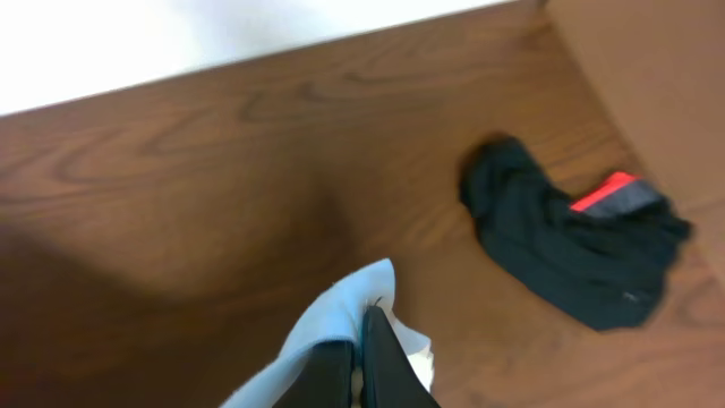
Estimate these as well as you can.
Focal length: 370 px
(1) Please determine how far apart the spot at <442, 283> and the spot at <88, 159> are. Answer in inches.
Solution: Approximately 19.2 in.
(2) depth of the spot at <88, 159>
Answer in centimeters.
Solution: That's 47.5 cm.
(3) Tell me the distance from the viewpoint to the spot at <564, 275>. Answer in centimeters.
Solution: About 46.4 cm from the camera.
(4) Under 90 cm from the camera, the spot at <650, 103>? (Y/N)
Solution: Y
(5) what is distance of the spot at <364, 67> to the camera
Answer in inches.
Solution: Somewhere near 22.3 in.
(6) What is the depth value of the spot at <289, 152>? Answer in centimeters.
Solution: About 50.9 cm from the camera.
